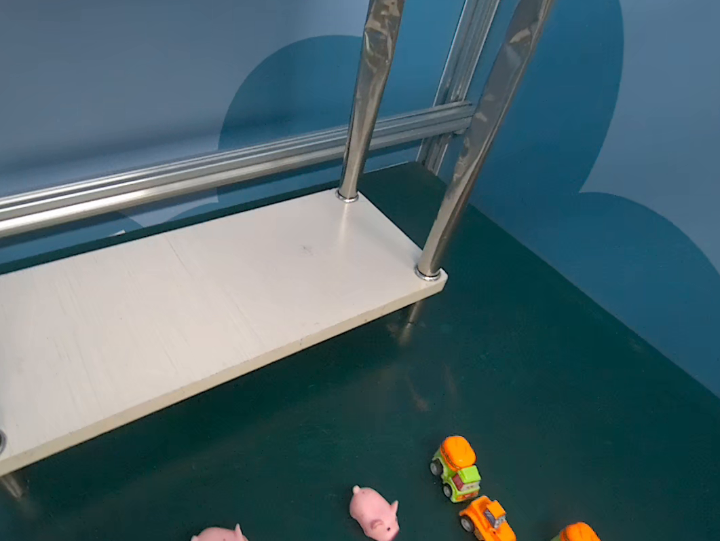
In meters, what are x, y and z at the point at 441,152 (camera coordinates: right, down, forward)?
(0.130, -0.176, 0.859)

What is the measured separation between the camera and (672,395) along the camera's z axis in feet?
1.953

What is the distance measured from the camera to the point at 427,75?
79.7 centimetres

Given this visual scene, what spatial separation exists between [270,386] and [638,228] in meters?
0.530

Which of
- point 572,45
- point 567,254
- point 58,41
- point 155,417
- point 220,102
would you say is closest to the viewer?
point 155,417

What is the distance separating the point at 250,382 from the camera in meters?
0.457

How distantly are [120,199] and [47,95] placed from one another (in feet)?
0.368

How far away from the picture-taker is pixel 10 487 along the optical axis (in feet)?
1.009

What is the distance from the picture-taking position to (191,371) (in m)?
0.373

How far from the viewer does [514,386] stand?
21.37 inches

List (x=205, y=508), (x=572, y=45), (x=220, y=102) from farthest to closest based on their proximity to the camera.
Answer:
1. (x=572, y=45)
2. (x=220, y=102)
3. (x=205, y=508)

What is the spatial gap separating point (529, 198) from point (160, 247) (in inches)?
21.96

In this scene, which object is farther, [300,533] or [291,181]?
[291,181]

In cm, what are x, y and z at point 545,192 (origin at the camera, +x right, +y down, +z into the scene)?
(26.5, -9.7, 75.7)

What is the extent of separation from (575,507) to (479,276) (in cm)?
30.8

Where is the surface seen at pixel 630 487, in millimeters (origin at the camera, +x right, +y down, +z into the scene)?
(271, 208, 481)

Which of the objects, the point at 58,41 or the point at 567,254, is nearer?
the point at 58,41

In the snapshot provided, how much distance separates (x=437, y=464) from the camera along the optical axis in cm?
42.8

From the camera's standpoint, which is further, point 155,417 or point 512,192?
point 512,192

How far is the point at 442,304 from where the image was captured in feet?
2.020

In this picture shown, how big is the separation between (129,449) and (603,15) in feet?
2.360

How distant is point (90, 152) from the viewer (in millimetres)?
516

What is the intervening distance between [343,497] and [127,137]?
0.449m
